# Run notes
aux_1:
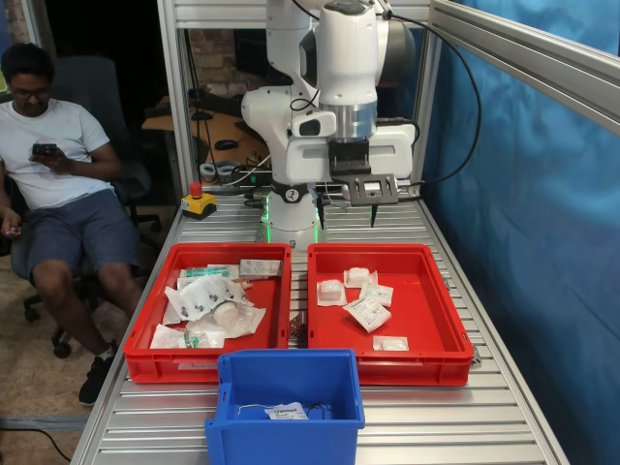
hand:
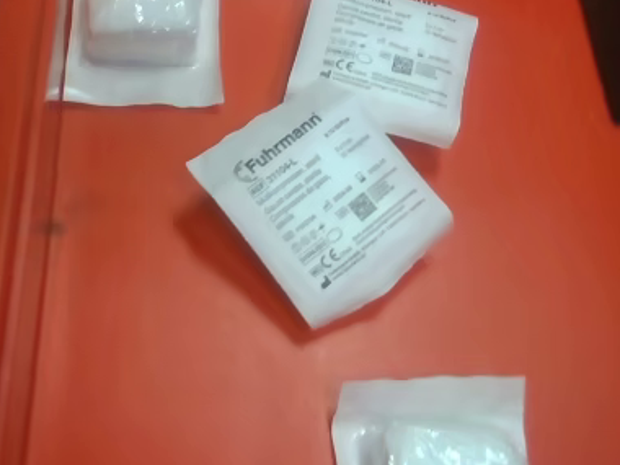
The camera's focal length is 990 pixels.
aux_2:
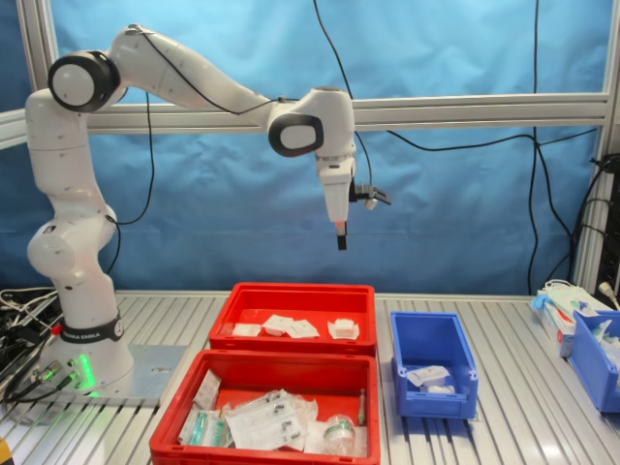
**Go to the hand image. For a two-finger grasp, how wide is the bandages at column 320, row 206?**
7.0cm or so.

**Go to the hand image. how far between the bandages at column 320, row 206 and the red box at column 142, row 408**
About 10.2cm apart.

